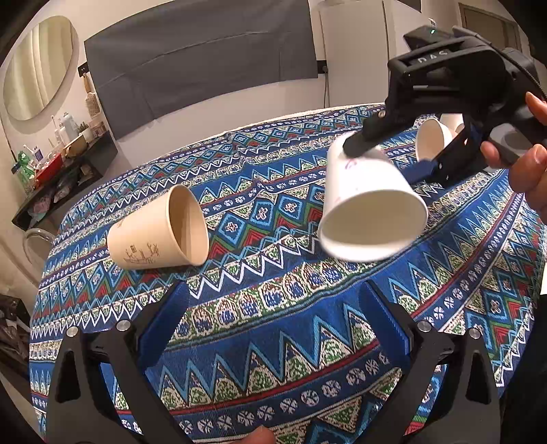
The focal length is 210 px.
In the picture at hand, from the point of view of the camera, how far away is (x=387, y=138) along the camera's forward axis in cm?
11.3

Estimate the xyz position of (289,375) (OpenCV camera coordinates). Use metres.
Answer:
(0.010, 0.097, 0.107)

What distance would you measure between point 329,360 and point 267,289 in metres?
0.071

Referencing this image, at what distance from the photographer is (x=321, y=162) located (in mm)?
281

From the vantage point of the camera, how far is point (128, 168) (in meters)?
0.904

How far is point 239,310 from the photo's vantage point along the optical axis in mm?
145

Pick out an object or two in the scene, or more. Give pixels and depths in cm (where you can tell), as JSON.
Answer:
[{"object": "cluttered shelf", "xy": [58, 161]}, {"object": "round mirror", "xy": [39, 68]}, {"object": "tan paper cup", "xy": [161, 232], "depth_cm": 13.7}]

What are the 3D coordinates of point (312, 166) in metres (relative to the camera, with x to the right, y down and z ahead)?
(0.054, -0.075, 0.273)

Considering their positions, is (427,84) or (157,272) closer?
(427,84)

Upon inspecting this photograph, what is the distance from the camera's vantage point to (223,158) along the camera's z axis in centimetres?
32.7

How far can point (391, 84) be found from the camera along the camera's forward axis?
8.7cm

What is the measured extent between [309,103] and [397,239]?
1.219 m

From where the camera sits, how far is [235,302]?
0.491 ft

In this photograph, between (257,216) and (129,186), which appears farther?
(129,186)

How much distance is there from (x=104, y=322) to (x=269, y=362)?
0.163 m

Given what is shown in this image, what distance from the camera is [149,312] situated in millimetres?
74

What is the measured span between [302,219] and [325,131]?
24.1cm

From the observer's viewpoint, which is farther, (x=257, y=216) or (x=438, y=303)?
(x=257, y=216)
